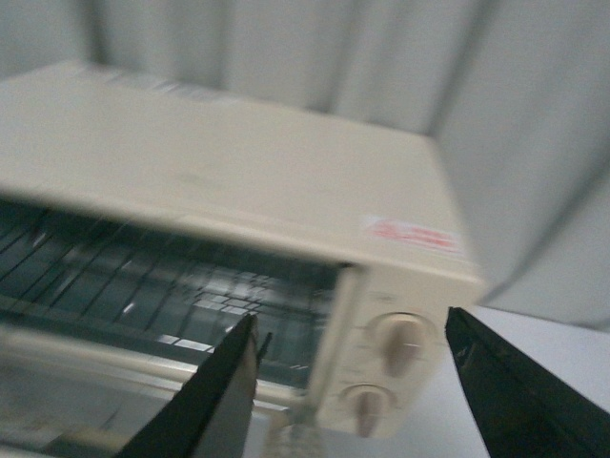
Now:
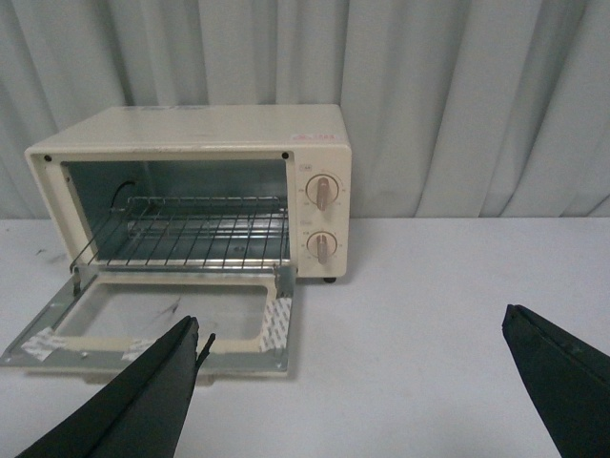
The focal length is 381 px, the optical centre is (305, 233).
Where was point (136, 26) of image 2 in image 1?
out of view
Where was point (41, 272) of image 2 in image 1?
hidden
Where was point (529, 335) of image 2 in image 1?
on the gripper
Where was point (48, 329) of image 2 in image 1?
out of view
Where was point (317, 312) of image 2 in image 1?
hidden
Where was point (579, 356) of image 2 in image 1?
on the gripper
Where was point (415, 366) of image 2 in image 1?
out of view
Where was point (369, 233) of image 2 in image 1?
hidden
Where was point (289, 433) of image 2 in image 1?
out of view
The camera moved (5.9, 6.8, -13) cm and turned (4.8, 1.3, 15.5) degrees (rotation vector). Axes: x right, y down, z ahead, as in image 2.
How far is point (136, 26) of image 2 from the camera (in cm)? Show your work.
Match in image 1: out of view, so can't triangulate
Depth ≈ 51.8 cm
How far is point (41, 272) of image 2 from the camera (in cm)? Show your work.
Match in image 1: hidden, so can't triangulate
Depth ≈ 55.5 cm
